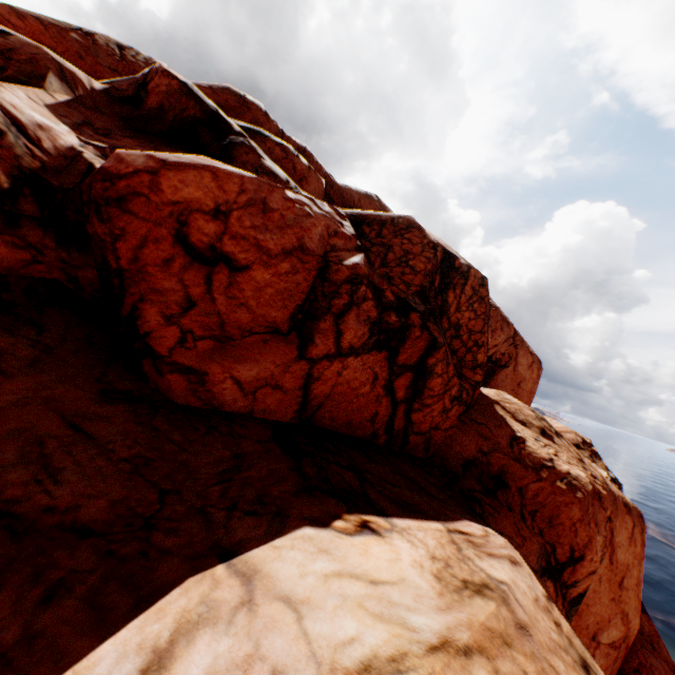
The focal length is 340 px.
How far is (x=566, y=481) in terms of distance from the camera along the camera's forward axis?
42.3 ft

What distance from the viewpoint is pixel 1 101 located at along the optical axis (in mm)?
8281

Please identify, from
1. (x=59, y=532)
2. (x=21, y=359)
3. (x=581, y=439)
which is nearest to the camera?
(x=59, y=532)

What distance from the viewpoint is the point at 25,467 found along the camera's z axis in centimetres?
452

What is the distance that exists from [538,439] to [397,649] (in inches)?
590

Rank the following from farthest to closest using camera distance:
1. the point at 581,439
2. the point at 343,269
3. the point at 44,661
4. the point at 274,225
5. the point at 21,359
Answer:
the point at 581,439
the point at 343,269
the point at 274,225
the point at 21,359
the point at 44,661

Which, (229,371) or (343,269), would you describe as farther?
(343,269)

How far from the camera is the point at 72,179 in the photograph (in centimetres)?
909

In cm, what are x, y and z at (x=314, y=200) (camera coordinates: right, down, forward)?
(-69, -418, 1034)

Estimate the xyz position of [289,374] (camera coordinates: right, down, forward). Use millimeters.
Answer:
(-1211, 945, 8516)

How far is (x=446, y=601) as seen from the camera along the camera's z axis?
3.89 meters

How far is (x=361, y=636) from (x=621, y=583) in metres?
21.6

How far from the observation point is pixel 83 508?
434 cm

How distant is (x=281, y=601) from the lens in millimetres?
3510

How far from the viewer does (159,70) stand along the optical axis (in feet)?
50.4

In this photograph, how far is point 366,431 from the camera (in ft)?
33.8

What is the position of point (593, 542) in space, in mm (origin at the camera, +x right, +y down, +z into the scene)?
(9449, 7579, 12469)

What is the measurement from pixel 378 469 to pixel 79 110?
1581 centimetres

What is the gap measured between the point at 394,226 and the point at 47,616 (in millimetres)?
12219

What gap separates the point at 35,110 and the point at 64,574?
11819mm

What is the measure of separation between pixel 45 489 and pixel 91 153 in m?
10.00

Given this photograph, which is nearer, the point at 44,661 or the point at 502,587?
the point at 44,661

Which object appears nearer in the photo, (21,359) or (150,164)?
(21,359)
